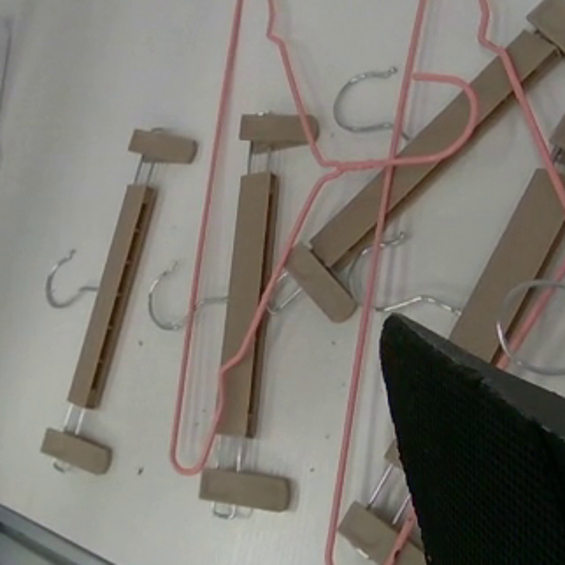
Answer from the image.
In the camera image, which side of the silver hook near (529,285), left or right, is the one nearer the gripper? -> left
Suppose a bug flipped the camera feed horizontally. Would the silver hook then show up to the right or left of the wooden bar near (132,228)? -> left
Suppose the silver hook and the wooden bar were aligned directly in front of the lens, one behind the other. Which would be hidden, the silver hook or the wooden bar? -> the wooden bar
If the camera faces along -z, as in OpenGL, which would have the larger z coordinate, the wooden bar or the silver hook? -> the silver hook
